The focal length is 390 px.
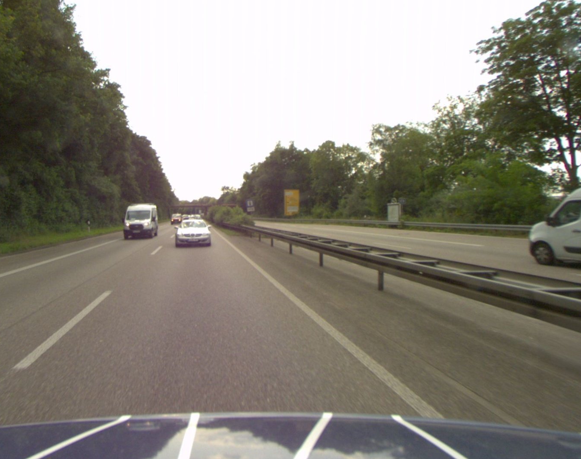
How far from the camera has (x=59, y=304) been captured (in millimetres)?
6815

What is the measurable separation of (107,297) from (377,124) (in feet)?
152

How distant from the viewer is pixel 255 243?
24.2 m

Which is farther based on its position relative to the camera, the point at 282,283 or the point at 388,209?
the point at 388,209

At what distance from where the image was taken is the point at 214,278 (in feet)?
33.8

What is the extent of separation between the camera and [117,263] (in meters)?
13.0

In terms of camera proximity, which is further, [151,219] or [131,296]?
[151,219]

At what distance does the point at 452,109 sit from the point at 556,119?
42929 millimetres

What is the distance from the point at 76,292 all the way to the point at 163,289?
1987 millimetres

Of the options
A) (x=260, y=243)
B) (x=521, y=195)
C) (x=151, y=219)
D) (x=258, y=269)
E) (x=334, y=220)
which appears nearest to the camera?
(x=258, y=269)

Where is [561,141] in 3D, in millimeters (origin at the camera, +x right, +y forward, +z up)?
(14091, 25576, 4880)

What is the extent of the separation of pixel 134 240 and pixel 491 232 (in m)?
24.3

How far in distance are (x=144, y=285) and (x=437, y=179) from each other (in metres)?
53.7

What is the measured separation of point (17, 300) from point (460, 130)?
5934 cm

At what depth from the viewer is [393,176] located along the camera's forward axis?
47864mm

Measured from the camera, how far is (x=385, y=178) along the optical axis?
4915 cm

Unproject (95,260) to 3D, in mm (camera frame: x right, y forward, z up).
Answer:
(-7536, 13778, -1233)

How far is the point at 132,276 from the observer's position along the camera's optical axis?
1025 cm

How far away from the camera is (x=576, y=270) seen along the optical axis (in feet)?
47.7

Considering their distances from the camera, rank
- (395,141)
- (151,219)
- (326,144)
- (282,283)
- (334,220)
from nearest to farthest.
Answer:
(282,283) < (151,219) < (395,141) < (334,220) < (326,144)

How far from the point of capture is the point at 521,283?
11971mm

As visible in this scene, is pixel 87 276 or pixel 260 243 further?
pixel 260 243

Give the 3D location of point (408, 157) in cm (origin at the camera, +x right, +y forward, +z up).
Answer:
(1241, 4888, 826)
